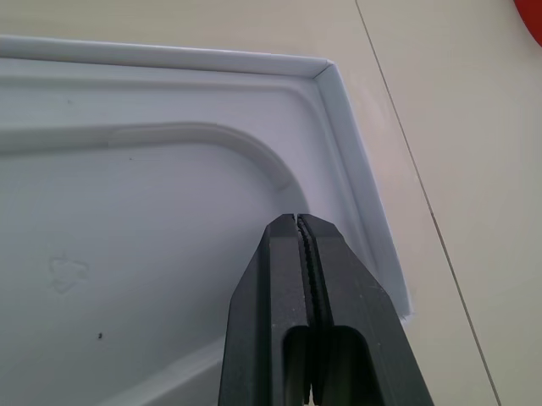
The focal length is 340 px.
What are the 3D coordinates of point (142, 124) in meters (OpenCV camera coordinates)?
(-0.034, -0.022, 0.092)

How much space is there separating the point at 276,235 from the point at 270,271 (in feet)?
0.041

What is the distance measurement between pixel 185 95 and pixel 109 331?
0.227 feet

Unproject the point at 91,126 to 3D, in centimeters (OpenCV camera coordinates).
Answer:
(-4.5, -2.0, 8.5)

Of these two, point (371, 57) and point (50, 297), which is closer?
point (50, 297)

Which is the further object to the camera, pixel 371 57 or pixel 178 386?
pixel 371 57

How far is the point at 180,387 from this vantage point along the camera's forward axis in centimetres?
7.9

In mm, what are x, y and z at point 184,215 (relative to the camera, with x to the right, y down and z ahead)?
(-23, 3, 92)

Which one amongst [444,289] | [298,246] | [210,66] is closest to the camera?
[298,246]

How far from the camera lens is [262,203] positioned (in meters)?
0.106

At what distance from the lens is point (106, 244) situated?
3.20 inches

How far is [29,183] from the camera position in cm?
7.7

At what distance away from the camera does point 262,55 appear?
118mm

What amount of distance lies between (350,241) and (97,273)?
3.24 inches

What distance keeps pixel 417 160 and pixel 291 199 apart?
0.365ft

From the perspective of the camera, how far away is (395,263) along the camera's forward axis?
121 mm

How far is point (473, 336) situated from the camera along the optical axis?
17.0 cm

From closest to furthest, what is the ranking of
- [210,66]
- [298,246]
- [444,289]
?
[298,246] < [210,66] < [444,289]

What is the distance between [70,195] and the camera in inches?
3.18

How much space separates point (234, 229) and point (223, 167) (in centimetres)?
2.0

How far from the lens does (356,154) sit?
0.416ft

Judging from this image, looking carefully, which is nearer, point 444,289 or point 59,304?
point 59,304

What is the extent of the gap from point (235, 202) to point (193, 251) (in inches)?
0.77
